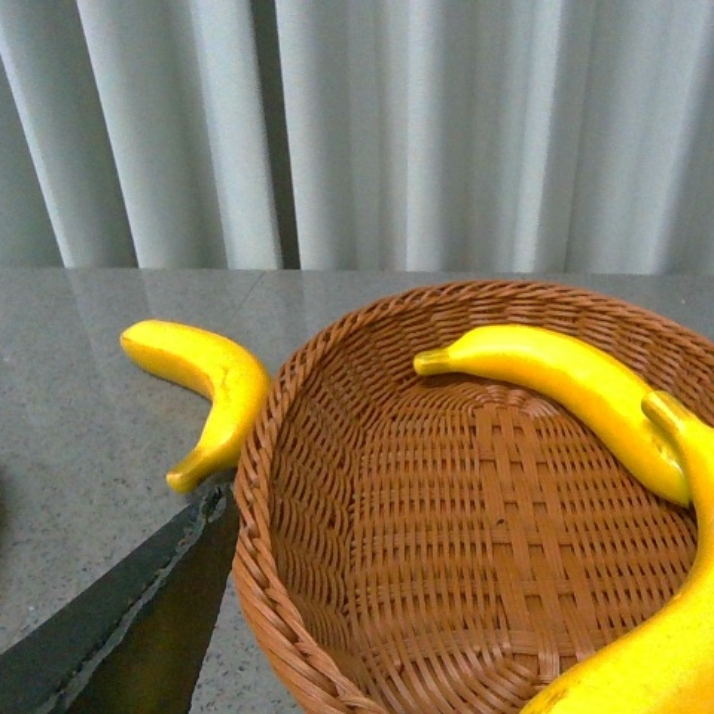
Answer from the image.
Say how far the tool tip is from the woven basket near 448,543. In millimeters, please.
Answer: 190 mm
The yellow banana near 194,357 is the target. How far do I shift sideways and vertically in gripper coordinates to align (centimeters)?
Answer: Left: 15.1 cm / down: 12.0 cm
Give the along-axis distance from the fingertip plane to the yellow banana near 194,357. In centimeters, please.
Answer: 26.0 cm
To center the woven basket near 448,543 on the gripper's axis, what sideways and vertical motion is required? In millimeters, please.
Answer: Right: 9 mm / down: 144 mm
